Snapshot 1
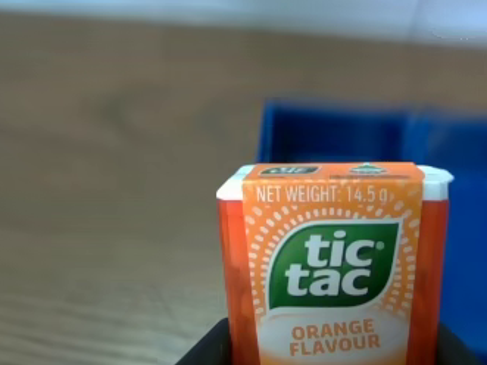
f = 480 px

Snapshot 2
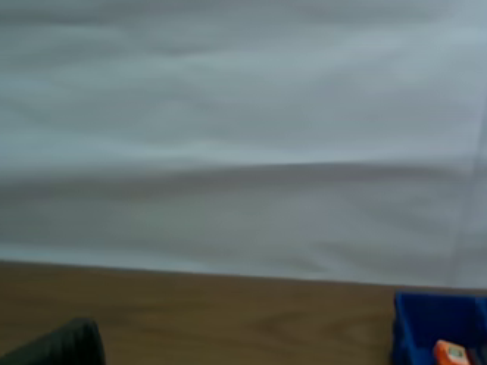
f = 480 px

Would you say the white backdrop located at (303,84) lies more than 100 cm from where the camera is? Nope
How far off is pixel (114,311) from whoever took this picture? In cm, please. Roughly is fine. Approx. 64 cm
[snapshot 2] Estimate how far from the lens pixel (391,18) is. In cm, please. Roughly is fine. Approx. 53 cm
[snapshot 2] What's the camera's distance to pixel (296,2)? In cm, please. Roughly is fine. Approx. 54 cm
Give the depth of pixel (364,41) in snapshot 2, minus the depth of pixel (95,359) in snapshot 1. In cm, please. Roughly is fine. 18 cm
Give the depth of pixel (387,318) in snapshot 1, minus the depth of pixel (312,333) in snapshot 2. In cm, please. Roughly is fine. -52 cm
